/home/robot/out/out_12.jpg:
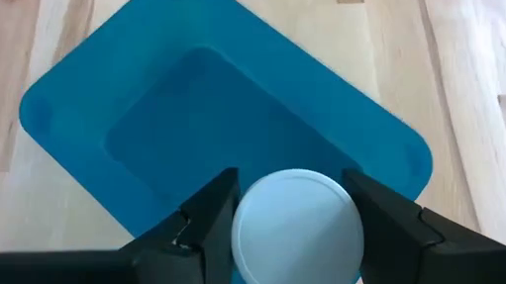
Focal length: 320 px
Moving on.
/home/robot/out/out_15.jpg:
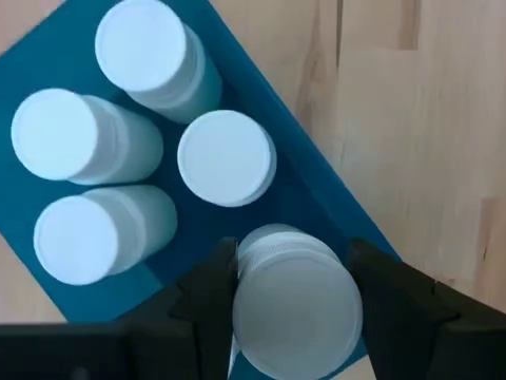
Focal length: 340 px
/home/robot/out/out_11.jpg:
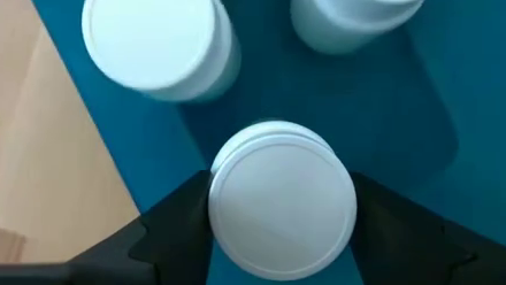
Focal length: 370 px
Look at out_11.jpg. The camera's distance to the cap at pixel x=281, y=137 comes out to 89 millimetres.
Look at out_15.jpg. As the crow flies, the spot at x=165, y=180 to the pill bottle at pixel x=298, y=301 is 135 millimetres.
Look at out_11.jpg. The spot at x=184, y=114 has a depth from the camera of 164 millimetres.
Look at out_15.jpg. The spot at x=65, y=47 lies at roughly 144 millimetres from the camera.
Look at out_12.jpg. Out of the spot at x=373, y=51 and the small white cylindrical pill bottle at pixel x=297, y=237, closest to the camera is the small white cylindrical pill bottle at pixel x=297, y=237.
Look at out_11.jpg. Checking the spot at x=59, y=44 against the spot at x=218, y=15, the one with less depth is the spot at x=218, y=15.
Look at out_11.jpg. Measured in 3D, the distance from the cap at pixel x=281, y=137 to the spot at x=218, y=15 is 38 millimetres.
